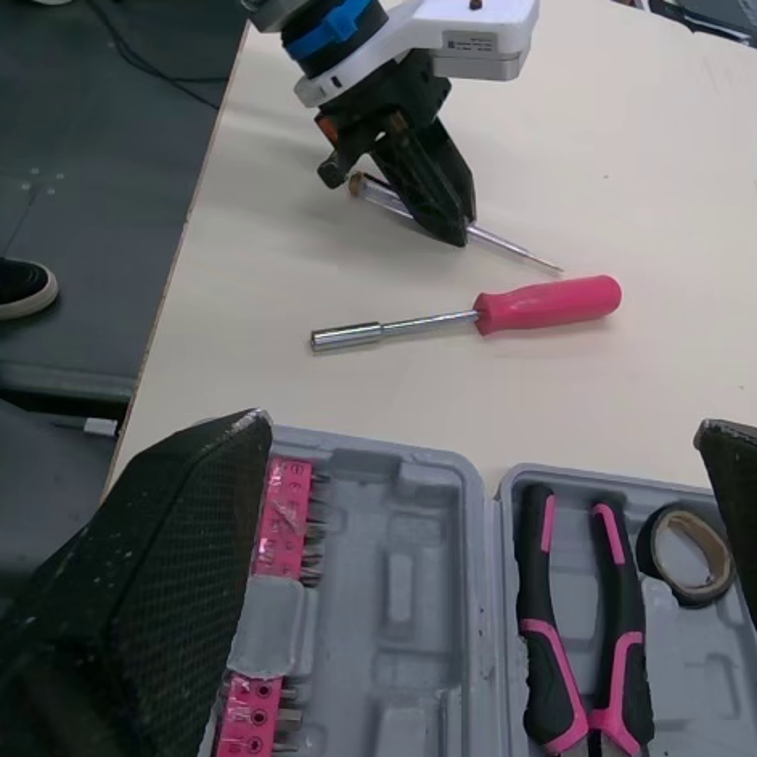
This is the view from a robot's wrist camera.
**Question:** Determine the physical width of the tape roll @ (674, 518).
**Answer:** Roughly 0.043 m.

